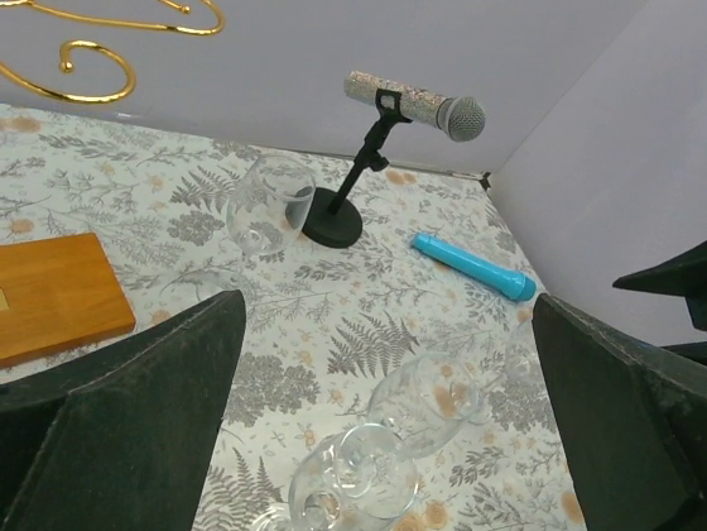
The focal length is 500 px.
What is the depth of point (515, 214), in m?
1.104
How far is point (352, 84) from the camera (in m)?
0.673
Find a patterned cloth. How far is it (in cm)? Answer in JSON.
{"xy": [335, 316], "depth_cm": 65.4}
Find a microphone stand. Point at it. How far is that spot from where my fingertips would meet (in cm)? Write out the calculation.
Where the fingertips would meet: at (389, 304), depth ≈ 14.9 cm
Microphone stand: at (332, 224), depth ≈ 74.5 cm
Ahead = object depth - fingertip depth = 74.5 - 14.9 = 59.6 cm
Right of the fingertips ≈ -9.1 cm
Down from the fingertips ≈ -4.9 cm
Straight-line distance = sqrt(ahead^2 + right^2 + down^2) = sqrt(59.6^2 + (-9.1)^2 + (-4.9)^2) = 60.5 cm
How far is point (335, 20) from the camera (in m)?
0.711
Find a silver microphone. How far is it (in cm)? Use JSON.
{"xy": [458, 116], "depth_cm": 55.0}
